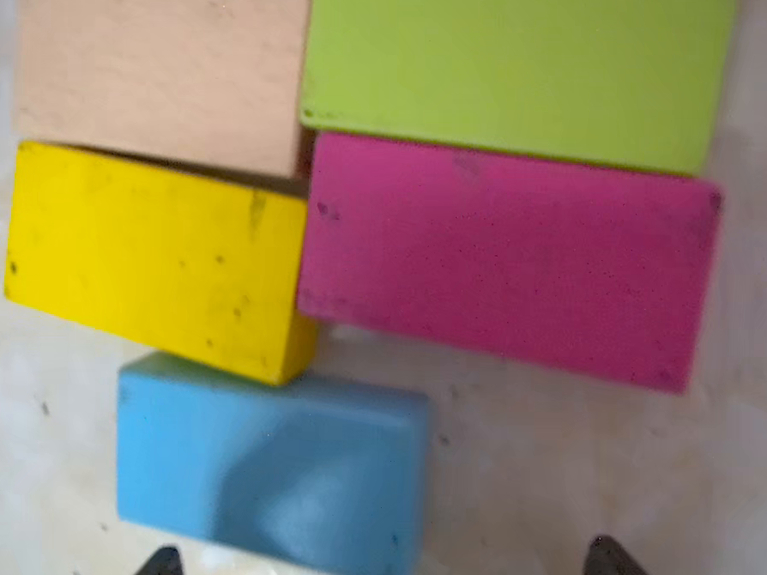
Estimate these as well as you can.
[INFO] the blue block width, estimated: 3 centimeters
